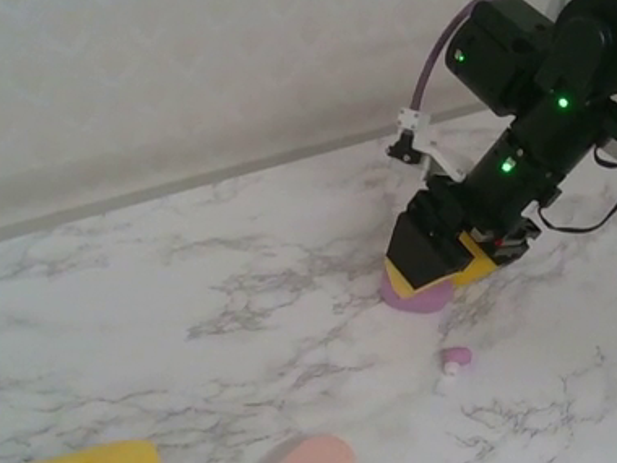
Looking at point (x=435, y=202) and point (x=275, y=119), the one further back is point (x=275, y=119).
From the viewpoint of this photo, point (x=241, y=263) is 0.561 meters away.
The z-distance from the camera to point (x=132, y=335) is 0.493 meters.
